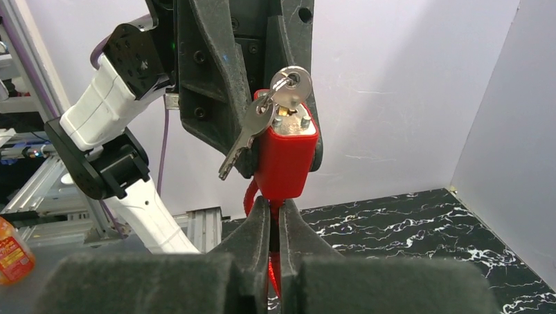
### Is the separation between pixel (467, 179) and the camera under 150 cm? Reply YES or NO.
YES

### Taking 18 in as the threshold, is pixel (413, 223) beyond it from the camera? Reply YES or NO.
YES

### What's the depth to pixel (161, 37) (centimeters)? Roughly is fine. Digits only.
25

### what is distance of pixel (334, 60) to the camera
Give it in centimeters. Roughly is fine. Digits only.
69

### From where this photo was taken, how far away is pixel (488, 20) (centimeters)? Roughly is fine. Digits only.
69

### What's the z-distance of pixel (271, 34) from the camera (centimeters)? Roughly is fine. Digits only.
16

